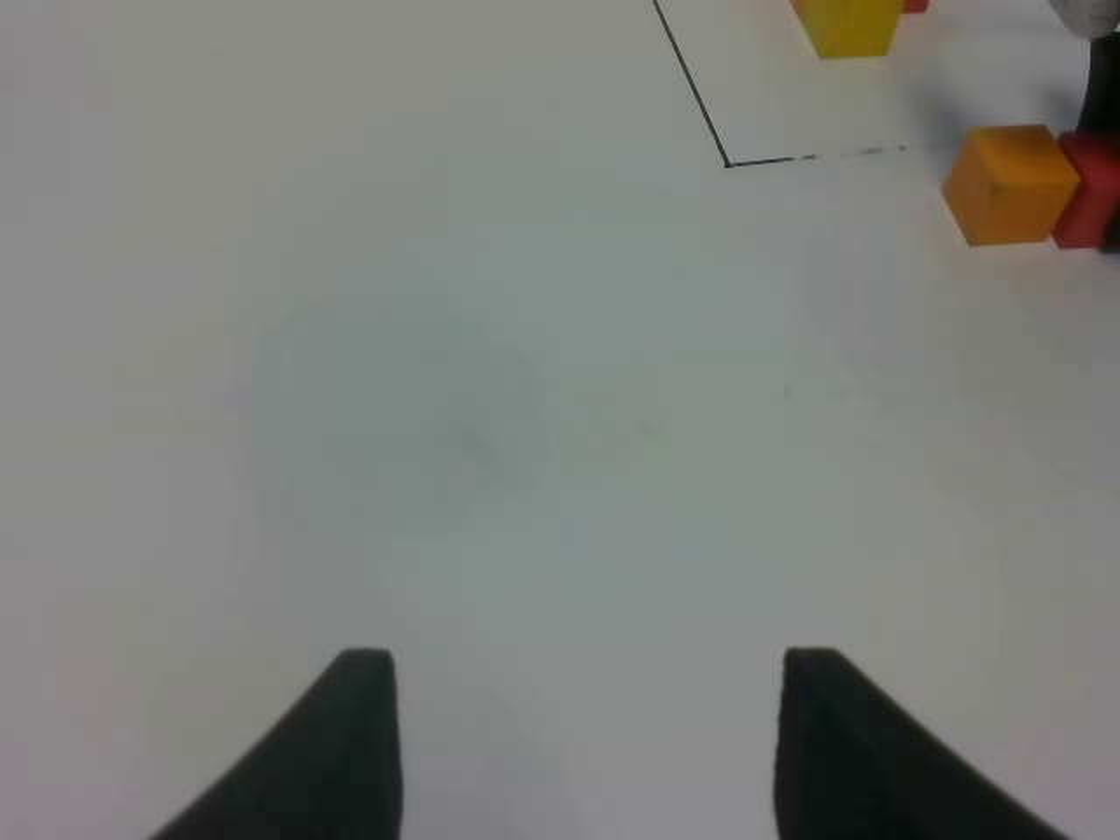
Operator: What distance is the orange cube at (x=1010, y=184) from the camera at, in cm?
Robot: 49.4 cm
Operator: What distance is the red cube at (x=1089, y=191) from the camera at, in cm?
Robot: 49.8 cm
Operator: the orange cube at (x=1010, y=184), width
[cm]
Robot: 6.2 cm
